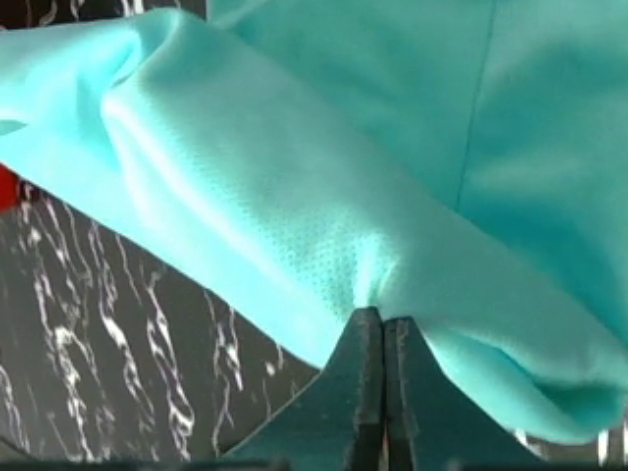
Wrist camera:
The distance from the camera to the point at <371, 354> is 12 cm.
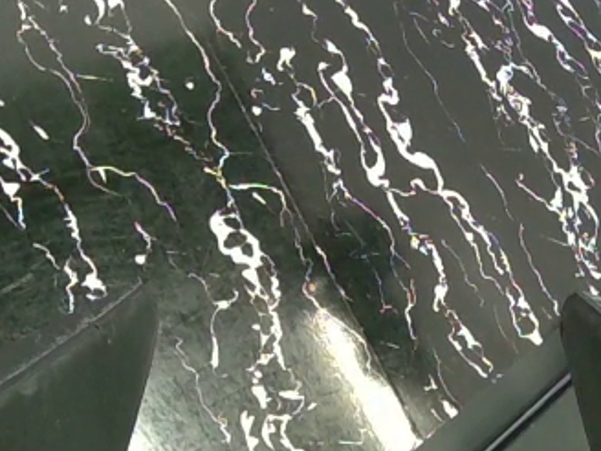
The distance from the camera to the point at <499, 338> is 54 cm.
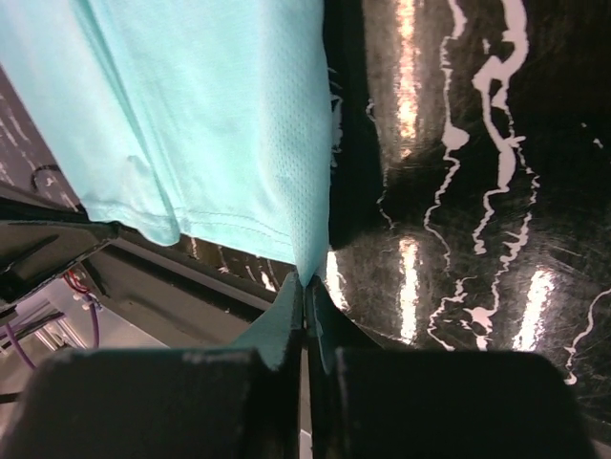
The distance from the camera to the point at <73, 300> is 57 cm.
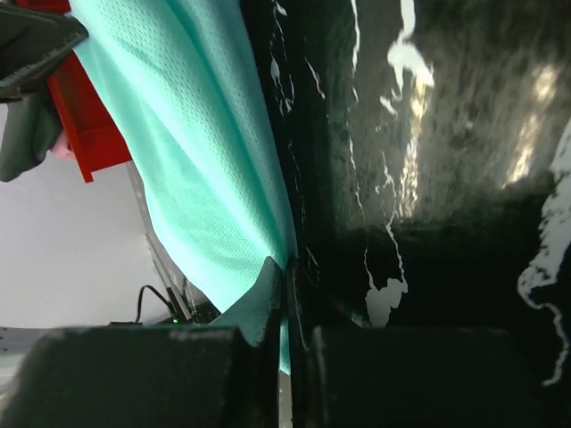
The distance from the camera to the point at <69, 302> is 86 cm.
